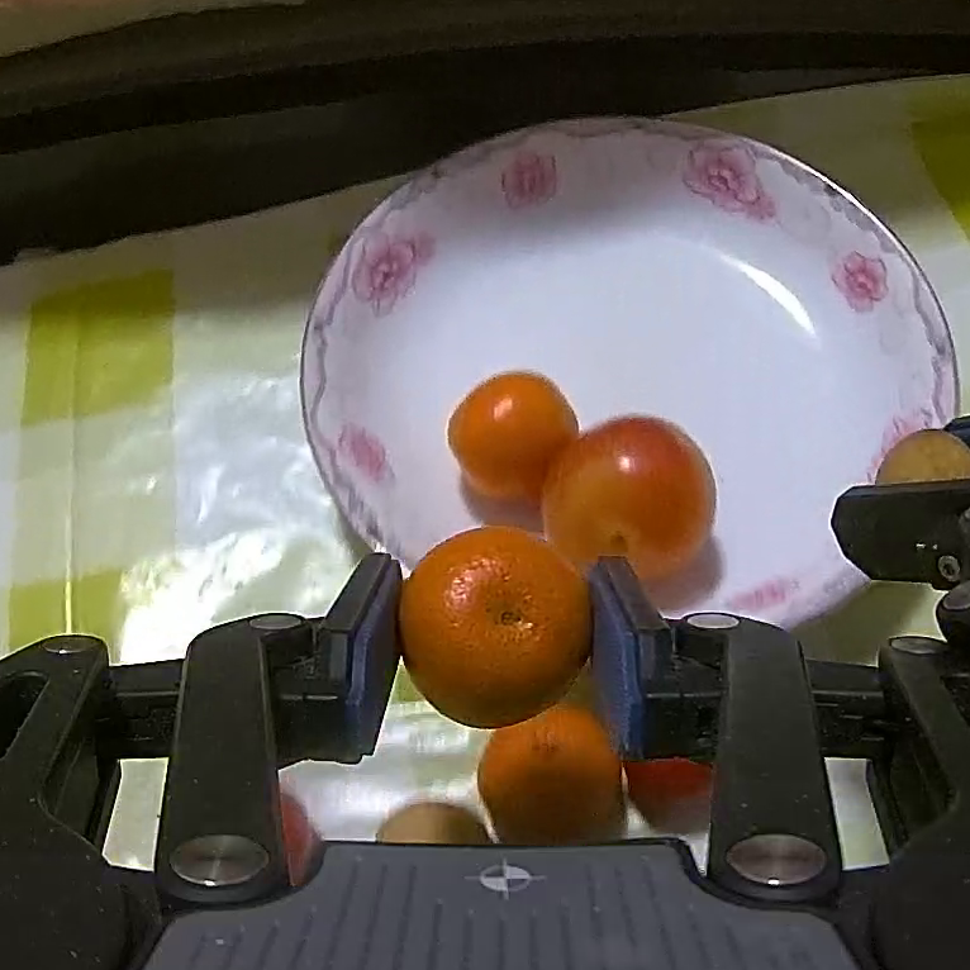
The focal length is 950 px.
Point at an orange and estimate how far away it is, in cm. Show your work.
Position in the image: (495, 622)
Edge pixels: (495, 526), (495, 730)
Size in pixels = 730 - 526 = 204 px
True size ≈ 3.2 cm
Distance from the camera = focal length * true size / size in pixels = 950 * 3.2 / 204 = 14.9 cm
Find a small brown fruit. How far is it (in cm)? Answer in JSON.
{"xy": [932, 457], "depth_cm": 17.2}
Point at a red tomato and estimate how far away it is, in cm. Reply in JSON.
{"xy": [631, 495], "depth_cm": 22.2}
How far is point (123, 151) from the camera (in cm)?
33.5
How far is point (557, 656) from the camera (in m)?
0.139
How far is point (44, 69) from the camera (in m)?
0.310
